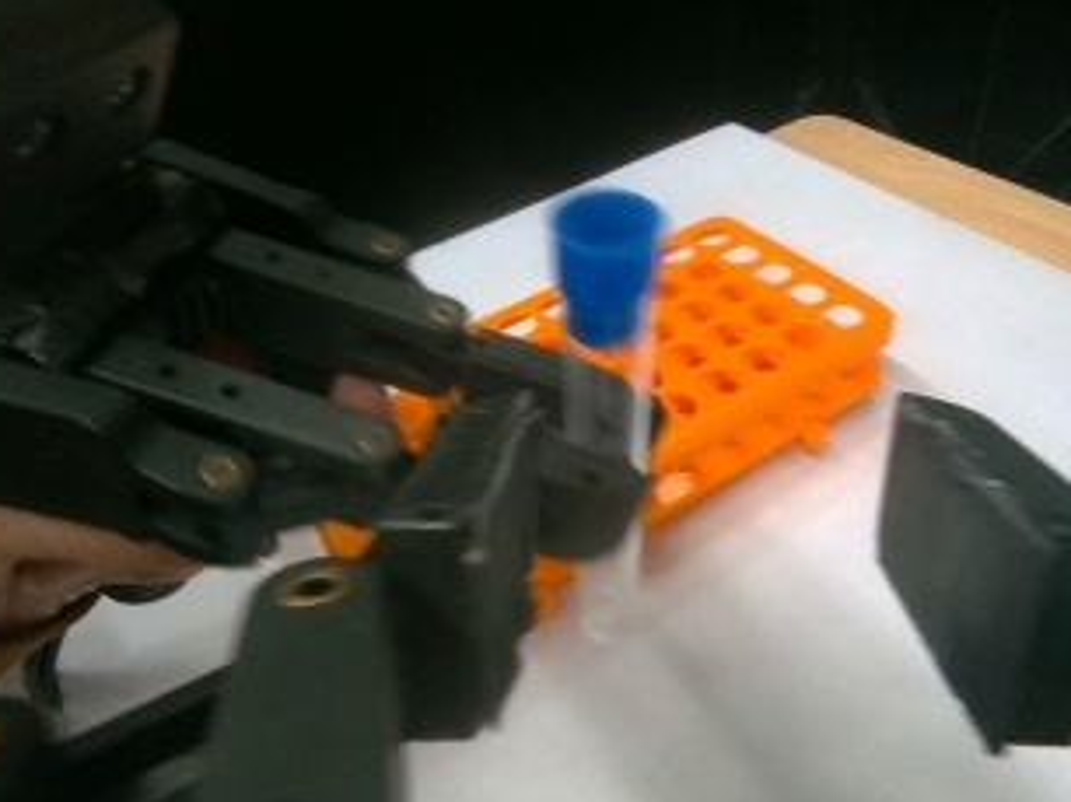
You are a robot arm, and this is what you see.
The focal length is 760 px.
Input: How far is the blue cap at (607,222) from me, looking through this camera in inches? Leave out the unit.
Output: 4.2
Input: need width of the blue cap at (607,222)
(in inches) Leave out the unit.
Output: 0.5
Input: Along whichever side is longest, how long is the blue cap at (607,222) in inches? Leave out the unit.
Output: 0.9
